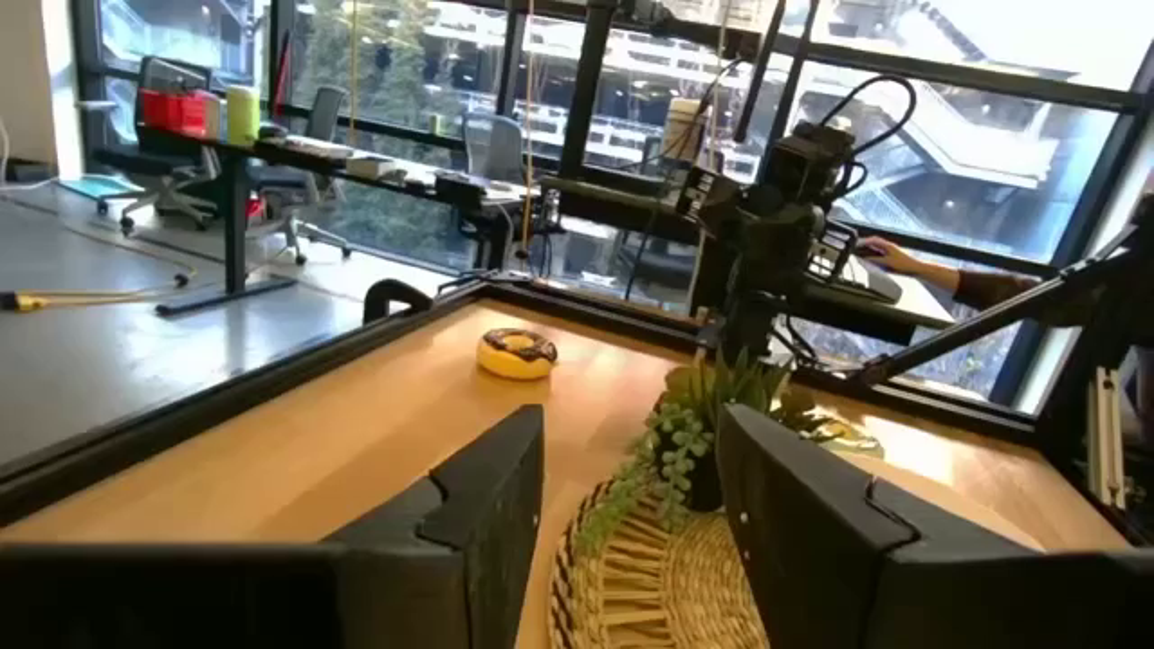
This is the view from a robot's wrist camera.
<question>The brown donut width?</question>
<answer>8.3cm</answer>
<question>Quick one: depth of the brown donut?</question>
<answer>59.7cm</answer>
